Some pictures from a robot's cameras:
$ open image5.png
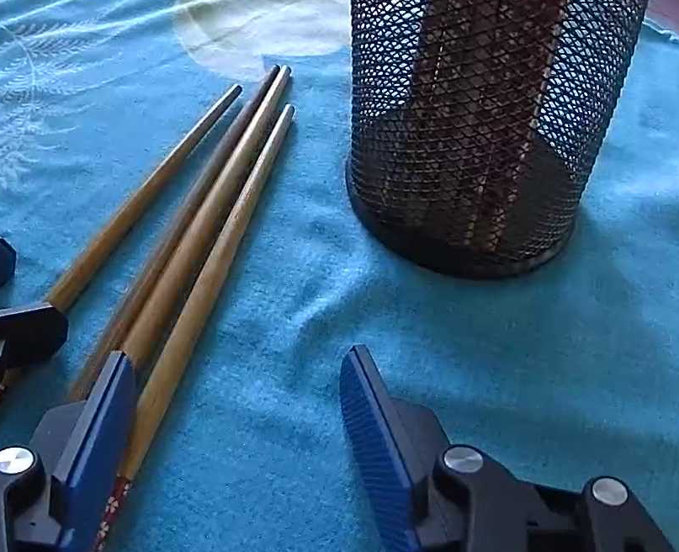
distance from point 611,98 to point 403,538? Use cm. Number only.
11.2
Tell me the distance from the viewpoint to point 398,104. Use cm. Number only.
12.5
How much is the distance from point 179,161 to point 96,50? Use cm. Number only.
11.5
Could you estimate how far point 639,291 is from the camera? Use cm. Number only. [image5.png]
15.0
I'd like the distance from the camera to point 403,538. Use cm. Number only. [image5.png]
7.4
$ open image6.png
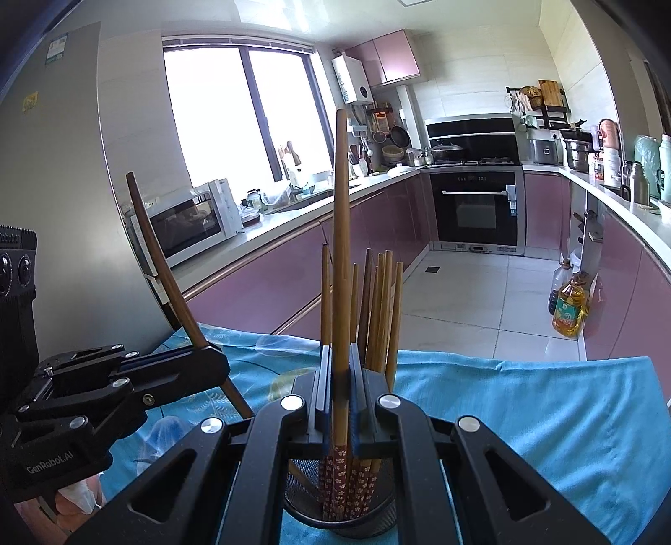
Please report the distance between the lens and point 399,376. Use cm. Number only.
30.4
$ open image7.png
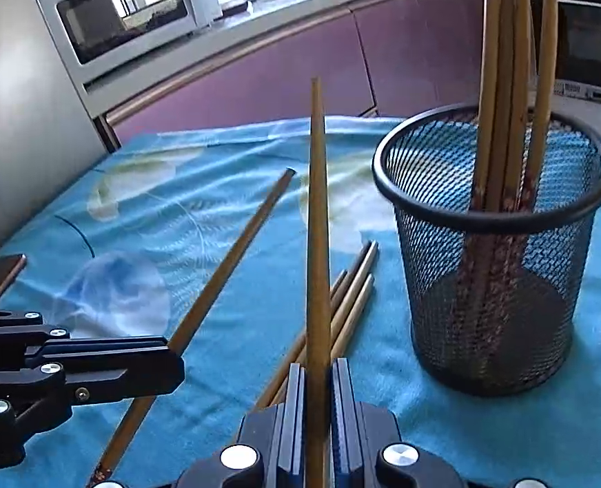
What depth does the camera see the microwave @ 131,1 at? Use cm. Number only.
80.6
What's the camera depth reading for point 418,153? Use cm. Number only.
17.3
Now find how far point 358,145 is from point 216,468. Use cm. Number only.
33.3
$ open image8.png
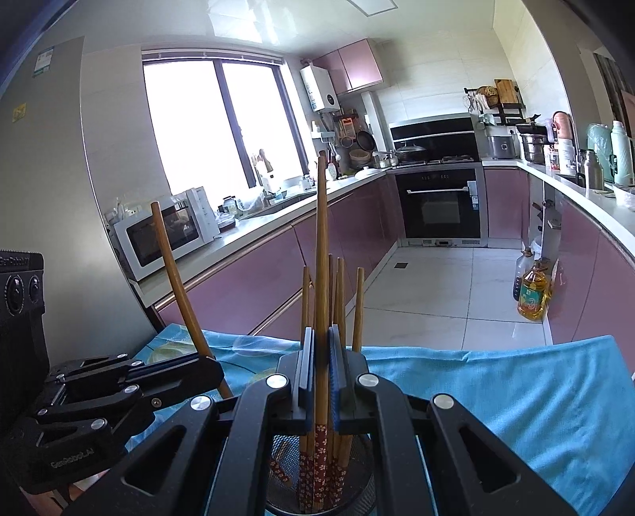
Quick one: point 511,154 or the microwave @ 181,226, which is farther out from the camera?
point 511,154
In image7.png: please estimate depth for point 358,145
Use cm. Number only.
37.1
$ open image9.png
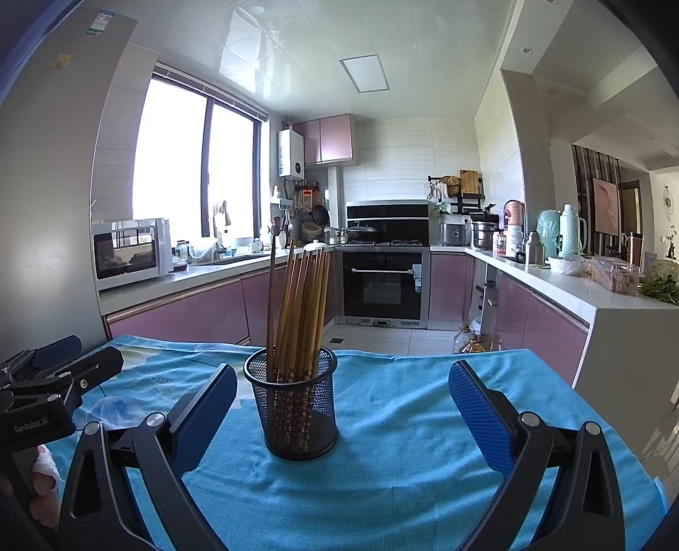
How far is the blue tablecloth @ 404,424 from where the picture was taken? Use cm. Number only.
27.1
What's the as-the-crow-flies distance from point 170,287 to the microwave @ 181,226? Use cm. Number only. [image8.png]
30.0
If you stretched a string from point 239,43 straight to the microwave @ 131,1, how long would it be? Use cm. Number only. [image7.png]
28.6
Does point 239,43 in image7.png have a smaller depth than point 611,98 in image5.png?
No.
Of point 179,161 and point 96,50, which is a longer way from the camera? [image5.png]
point 96,50
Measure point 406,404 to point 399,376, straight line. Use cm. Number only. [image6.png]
24.5
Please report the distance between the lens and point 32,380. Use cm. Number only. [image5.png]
12.7
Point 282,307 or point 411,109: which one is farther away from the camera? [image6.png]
point 411,109
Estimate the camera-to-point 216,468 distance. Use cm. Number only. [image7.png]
7.4
